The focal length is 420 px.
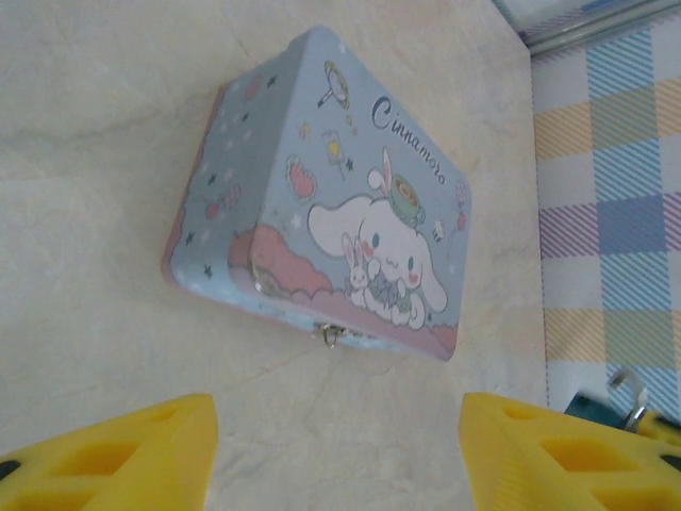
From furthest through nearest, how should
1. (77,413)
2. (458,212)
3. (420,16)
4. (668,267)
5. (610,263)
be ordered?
(610,263)
(668,267)
(420,16)
(458,212)
(77,413)

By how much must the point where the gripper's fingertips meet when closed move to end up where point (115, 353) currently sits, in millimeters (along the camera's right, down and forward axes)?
(-99, 8, 93)

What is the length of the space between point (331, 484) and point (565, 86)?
0.762 metres

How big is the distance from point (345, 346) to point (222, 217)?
0.161 metres

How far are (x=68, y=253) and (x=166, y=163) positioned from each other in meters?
0.064

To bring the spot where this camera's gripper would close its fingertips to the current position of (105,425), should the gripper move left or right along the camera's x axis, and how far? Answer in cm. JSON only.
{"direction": "left", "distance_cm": 4.2}

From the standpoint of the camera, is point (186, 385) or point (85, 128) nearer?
point (85, 128)

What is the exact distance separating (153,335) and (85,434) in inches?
5.35

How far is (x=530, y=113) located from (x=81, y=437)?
2.522 ft

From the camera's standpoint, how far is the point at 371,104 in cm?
21.5

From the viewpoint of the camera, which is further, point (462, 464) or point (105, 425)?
point (462, 464)

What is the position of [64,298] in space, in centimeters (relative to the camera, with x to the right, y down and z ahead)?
(-11.2, 1.7, 17.2)

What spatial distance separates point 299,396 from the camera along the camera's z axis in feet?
0.879

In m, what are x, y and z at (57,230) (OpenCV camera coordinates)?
(-0.115, -0.011, 0.172)

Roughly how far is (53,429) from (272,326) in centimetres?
11.9

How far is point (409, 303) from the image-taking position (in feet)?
0.763

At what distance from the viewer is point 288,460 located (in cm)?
25.8

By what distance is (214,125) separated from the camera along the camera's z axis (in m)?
0.220

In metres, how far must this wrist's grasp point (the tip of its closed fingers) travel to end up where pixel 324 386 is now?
0.199

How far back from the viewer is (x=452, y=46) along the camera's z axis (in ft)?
1.557

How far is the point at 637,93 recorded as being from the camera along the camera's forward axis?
0.663 metres

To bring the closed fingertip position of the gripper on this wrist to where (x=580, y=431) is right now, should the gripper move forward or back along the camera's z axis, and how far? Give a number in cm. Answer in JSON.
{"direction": "back", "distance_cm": 2.2}

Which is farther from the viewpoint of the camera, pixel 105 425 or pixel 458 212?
pixel 458 212

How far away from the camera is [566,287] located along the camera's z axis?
0.714 m

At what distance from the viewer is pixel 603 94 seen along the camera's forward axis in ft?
2.279

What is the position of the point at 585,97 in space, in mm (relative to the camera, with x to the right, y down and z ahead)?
(432, -274, 711)

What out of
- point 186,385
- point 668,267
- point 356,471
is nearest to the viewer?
point 186,385
